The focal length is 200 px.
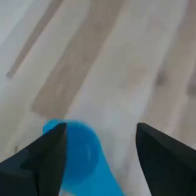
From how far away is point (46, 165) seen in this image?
2.56 inches

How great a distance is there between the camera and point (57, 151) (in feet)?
0.259

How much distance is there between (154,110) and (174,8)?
0.613ft

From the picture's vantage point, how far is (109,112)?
10.42 inches

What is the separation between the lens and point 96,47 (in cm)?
29.8

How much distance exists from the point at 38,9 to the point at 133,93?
8.01 inches

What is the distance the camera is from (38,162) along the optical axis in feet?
0.206

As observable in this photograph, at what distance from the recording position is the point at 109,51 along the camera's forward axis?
29.8cm

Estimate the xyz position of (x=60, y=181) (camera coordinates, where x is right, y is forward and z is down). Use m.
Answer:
(-0.017, 0.087, 0.038)

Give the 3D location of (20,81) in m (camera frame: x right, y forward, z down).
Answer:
(-0.108, 0.269, -0.023)

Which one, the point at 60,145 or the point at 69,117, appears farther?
the point at 69,117

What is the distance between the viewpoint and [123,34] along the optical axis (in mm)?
311

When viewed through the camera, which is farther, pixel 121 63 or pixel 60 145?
pixel 121 63

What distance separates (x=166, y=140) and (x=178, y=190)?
2.1 centimetres

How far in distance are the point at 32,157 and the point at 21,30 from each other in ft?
0.923

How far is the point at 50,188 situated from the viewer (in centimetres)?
7.1

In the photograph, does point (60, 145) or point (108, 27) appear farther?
point (108, 27)
